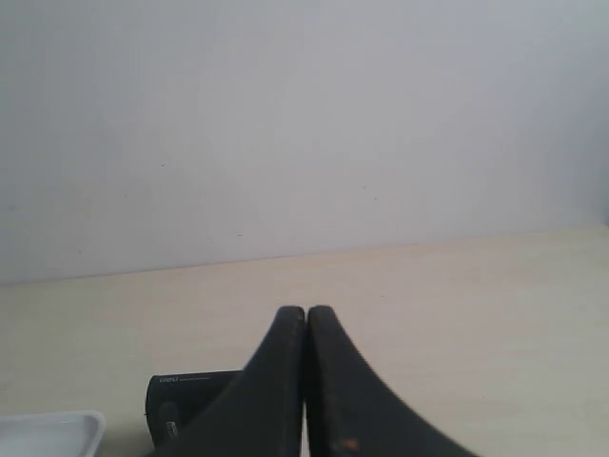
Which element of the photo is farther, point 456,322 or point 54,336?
point 54,336

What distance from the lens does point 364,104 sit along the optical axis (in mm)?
658

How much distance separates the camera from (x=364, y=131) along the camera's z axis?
67.3cm

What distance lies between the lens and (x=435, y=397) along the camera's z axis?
1.409ft

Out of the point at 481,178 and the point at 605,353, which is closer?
the point at 605,353

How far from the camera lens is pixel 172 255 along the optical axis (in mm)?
760

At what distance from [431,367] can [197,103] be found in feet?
1.502

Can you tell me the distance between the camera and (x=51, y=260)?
76.9 cm

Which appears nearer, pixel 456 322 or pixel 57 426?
pixel 57 426

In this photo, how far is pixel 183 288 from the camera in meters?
0.693

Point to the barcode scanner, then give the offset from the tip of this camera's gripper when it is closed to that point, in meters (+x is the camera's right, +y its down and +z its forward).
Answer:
(186, 399), offset (-0.095, 0.122, 0.263)

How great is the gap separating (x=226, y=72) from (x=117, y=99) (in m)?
0.162

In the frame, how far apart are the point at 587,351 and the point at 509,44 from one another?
39.0 cm

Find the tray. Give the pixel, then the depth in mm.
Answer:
[57, 428], 445 mm

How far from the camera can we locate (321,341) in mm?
96

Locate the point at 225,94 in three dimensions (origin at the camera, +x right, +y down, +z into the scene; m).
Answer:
(-0.110, -0.161, 0.658)

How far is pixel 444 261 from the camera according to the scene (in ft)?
2.218

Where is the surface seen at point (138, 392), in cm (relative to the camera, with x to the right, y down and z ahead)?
(-16.9, 18.7, 48.5)

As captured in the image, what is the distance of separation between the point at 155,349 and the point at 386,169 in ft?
1.302
